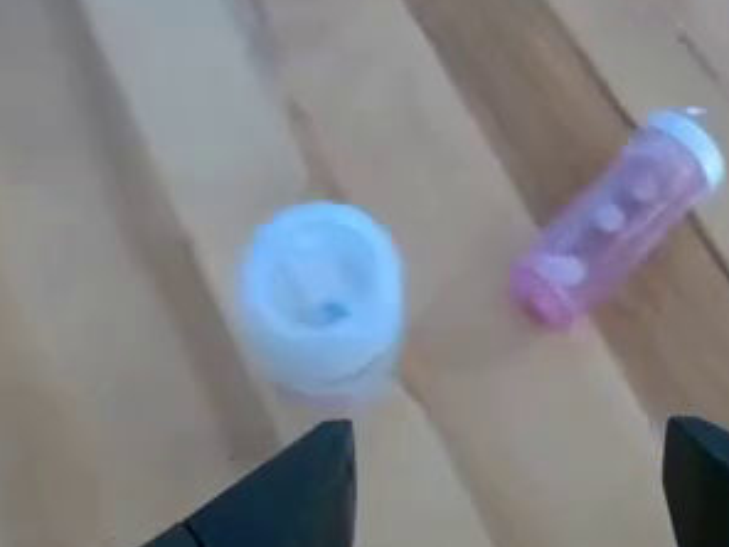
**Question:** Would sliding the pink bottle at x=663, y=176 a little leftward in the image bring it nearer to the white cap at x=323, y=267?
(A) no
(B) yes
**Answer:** (B)

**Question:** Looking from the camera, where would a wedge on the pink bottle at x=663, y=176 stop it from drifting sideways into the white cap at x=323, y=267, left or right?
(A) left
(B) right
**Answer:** (A)

